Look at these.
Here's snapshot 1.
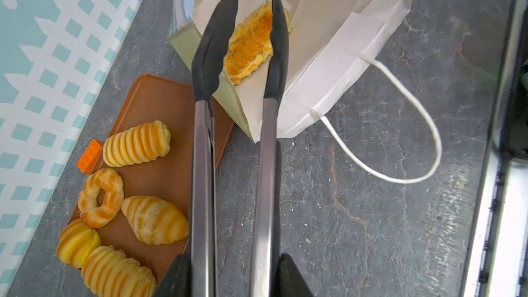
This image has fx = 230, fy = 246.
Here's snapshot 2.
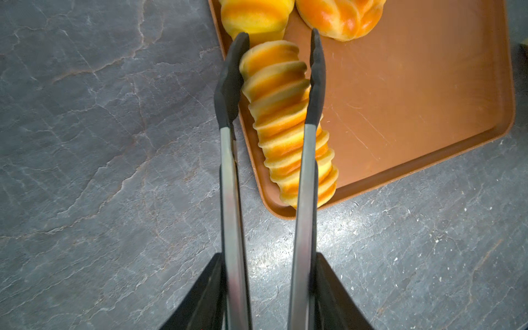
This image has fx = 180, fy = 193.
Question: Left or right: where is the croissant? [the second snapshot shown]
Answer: Right

